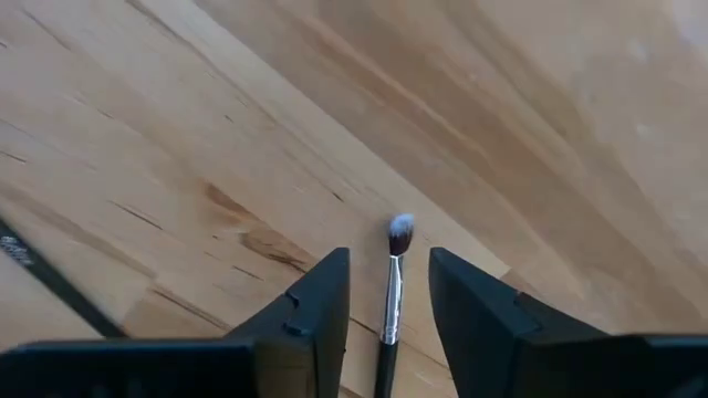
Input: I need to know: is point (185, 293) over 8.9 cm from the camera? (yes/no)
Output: yes
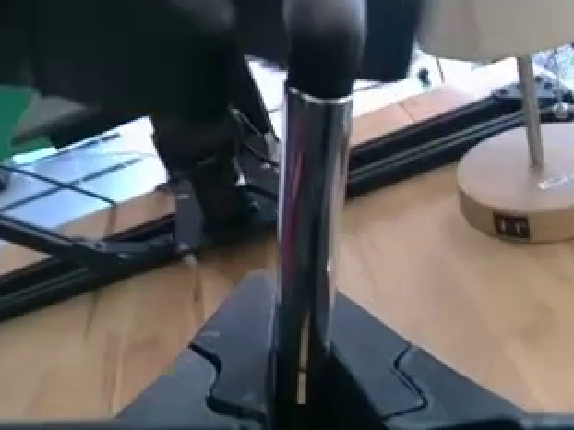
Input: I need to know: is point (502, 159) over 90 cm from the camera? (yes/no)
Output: no
